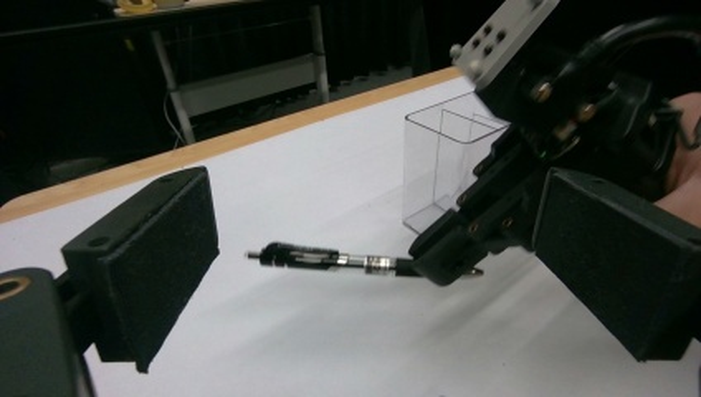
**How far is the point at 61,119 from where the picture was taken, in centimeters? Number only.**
172.1

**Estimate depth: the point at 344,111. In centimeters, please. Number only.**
59.7

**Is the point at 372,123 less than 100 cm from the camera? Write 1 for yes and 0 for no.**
1

